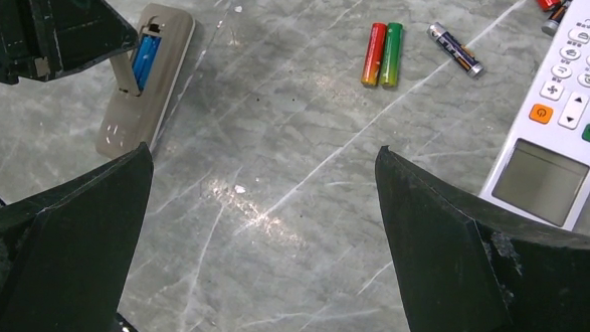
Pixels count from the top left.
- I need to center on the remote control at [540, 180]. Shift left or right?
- My answer: right.
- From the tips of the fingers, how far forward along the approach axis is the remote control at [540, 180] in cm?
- About 2.7 centimetres along the axis.
